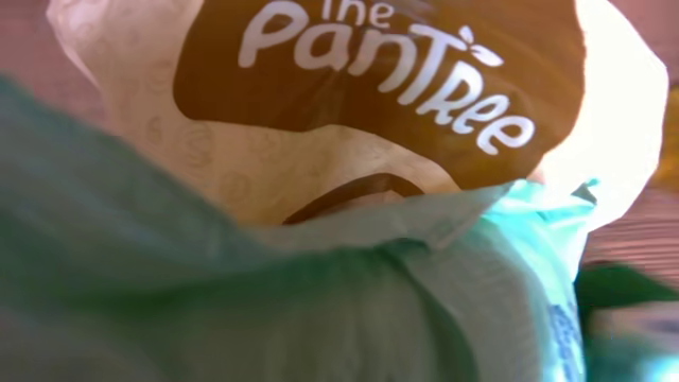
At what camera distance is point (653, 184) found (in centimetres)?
19.3

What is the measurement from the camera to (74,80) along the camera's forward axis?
13.9 centimetres

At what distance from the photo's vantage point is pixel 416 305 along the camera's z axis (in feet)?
0.440

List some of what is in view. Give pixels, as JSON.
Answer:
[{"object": "green packet", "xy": [212, 297]}, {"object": "cream packet", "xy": [317, 149]}]

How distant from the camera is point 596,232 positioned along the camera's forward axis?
0.644ft
